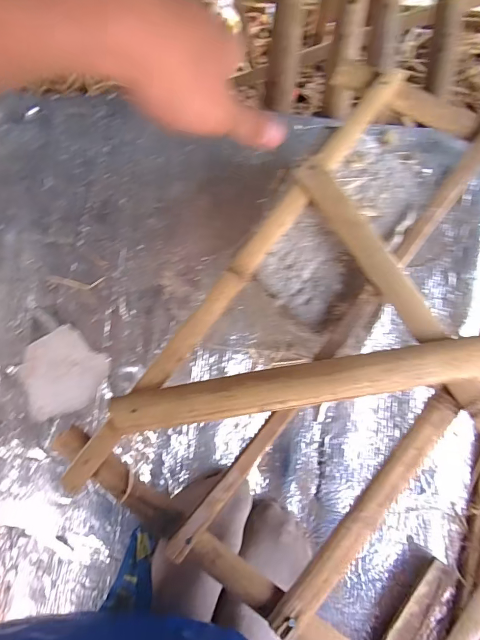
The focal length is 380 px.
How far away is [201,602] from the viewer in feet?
1.254

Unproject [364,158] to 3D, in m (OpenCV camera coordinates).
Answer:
(0.127, -0.164, 0.382)

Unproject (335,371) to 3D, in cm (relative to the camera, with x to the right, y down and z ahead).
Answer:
(8.3, 4.5, 32.7)

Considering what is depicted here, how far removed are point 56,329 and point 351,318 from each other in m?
0.342

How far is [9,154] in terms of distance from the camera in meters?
0.478

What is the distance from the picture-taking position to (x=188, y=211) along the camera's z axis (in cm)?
46.2

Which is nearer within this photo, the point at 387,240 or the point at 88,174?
the point at 387,240

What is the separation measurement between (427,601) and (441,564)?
0.042 m

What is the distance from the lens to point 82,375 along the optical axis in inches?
17.82

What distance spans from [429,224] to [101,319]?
1.235ft

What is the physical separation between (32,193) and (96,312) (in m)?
0.171

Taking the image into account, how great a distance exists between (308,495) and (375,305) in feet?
0.794

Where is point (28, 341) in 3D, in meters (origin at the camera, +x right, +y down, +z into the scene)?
(-0.255, 0.026, 0.457)

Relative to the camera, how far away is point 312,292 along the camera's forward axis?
372 millimetres

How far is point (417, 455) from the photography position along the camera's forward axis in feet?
1.113

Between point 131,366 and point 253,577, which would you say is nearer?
point 253,577

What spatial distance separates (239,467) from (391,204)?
294 mm

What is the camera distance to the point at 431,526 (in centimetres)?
43.0

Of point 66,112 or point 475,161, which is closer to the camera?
point 475,161

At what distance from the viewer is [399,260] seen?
0.361m

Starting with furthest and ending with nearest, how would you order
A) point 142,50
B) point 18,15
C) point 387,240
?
point 387,240, point 142,50, point 18,15

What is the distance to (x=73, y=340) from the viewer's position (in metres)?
0.456

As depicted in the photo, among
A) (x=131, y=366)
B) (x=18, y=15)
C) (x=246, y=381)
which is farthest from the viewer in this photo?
(x=131, y=366)
